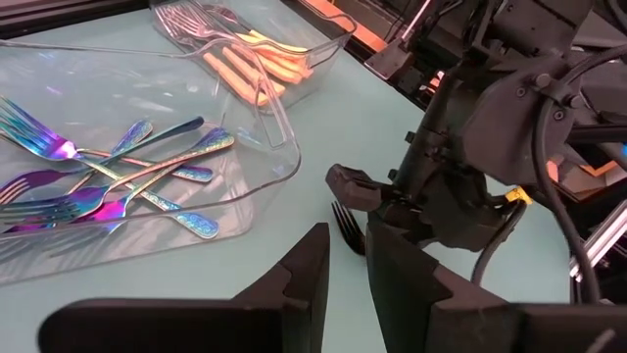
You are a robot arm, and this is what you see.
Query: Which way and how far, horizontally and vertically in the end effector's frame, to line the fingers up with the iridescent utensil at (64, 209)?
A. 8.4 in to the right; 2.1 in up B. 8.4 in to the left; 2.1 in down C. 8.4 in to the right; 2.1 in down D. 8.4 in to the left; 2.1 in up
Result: B
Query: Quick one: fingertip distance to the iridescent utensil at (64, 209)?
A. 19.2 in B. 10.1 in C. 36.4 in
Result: B
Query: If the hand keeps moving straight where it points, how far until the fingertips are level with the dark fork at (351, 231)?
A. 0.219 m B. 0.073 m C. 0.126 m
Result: A
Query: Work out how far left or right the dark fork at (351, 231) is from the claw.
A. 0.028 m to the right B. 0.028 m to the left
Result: A
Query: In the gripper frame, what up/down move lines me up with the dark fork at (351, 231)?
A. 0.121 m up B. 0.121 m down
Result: B
